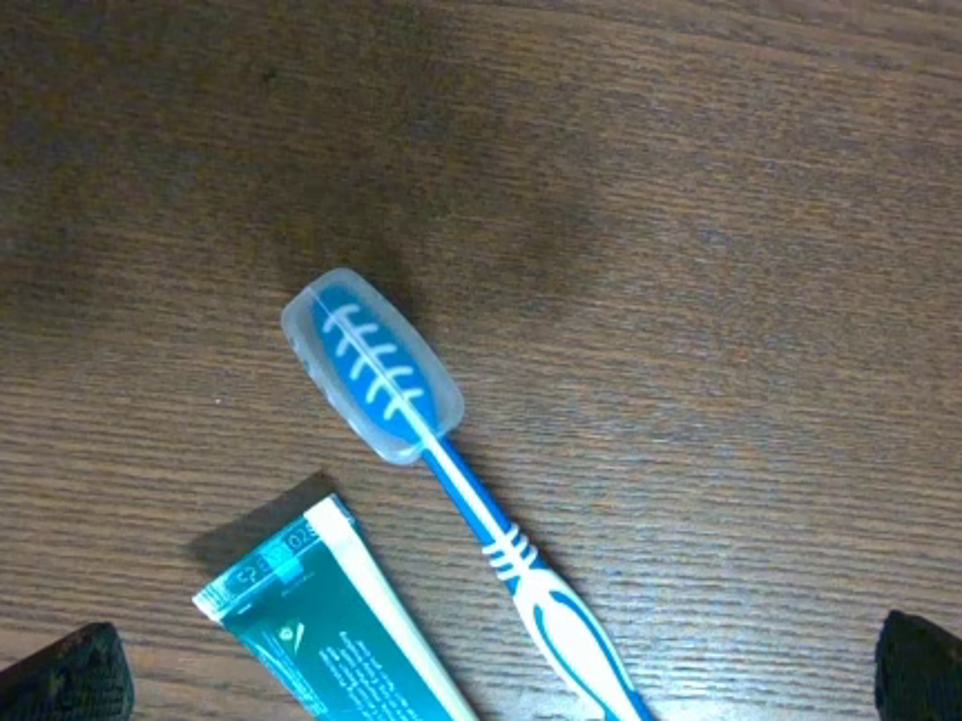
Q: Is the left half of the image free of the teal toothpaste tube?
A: No.
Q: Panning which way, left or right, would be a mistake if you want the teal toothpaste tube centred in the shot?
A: Right.
